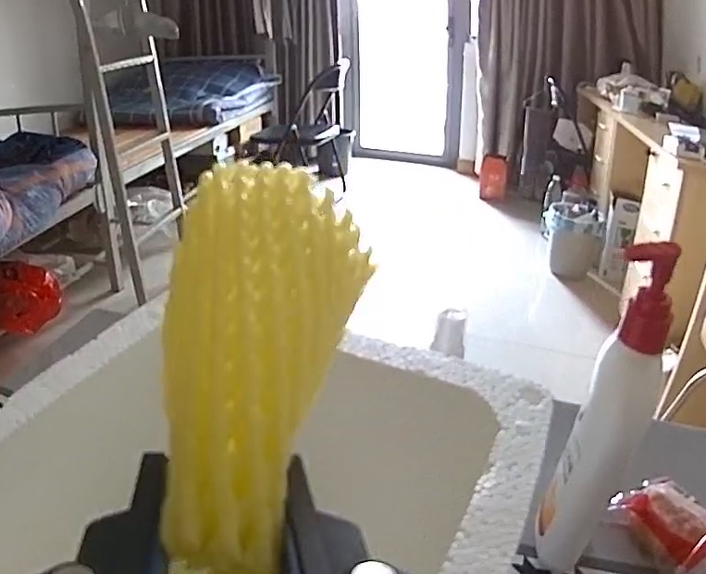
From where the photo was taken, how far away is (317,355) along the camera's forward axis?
4.56 inches

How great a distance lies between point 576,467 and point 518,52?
3.448 metres

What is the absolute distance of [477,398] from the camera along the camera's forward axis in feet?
0.649

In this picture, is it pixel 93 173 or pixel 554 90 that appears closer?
pixel 93 173

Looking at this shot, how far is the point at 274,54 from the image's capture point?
3359 mm

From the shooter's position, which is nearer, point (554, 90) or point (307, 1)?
point (554, 90)

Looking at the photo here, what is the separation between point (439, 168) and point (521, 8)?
1241 millimetres

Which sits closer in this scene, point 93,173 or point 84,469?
point 84,469

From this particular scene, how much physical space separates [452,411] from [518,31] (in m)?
3.535

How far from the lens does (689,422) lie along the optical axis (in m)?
1.263

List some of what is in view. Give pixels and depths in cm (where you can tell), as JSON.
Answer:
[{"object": "yellow foam net sleeve", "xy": [257, 362]}, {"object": "white pump bottle", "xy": [604, 408], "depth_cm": 26.5}, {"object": "white foam box", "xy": [484, 482], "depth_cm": 16.1}, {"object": "red packet", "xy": [674, 519], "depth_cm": 31.4}]

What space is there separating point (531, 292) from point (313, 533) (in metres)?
2.377

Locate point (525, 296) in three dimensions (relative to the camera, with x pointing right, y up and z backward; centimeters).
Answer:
(72.3, -3.2, -229.9)

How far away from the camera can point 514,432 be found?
0.181 meters

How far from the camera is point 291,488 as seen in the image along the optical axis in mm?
95

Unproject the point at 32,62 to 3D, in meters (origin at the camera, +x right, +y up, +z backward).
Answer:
(-1.641, 1.256, -2.527)

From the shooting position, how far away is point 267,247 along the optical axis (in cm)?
13.1

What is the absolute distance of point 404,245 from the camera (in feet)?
8.686
